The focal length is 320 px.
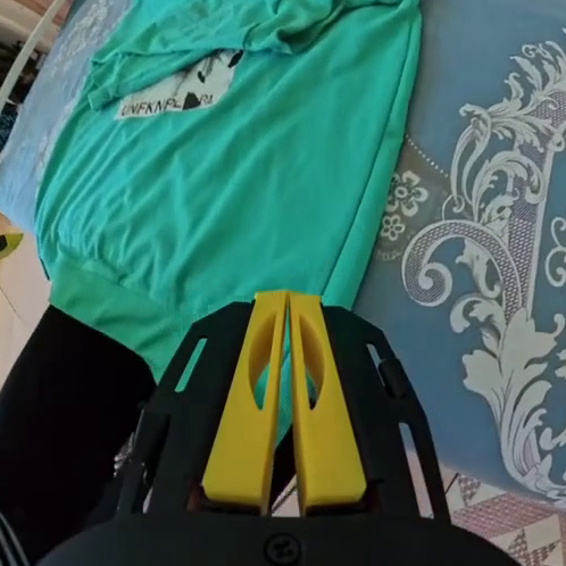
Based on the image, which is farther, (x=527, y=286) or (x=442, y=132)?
(x=442, y=132)

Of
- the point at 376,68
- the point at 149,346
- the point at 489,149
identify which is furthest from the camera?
the point at 149,346

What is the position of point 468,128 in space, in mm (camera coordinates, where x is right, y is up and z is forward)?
(139, 118, 201)

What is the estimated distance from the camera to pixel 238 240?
0.258m

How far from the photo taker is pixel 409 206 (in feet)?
0.699

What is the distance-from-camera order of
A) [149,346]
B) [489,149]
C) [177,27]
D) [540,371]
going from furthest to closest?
[177,27], [149,346], [489,149], [540,371]

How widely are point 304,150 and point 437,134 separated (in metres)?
0.106

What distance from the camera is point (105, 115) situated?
0.413 m

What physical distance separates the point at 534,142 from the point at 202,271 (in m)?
0.283

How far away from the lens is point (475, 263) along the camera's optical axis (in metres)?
0.187

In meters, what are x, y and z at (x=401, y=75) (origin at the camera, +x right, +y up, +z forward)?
(0.096, 0.171, 0.220)

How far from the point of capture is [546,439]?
145 millimetres

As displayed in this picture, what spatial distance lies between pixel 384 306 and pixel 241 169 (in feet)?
0.549

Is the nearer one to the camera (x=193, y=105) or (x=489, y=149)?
(x=489, y=149)

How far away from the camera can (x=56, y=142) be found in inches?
17.83

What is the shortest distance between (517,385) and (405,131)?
0.199 m

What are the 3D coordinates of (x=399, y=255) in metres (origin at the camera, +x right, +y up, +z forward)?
(0.080, 0.020, 0.209)

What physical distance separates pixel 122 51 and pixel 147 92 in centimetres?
12.7

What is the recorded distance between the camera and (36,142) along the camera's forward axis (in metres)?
0.562

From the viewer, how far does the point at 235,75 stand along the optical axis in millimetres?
301

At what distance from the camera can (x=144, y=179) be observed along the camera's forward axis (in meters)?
0.331

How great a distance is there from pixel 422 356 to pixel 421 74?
227 millimetres
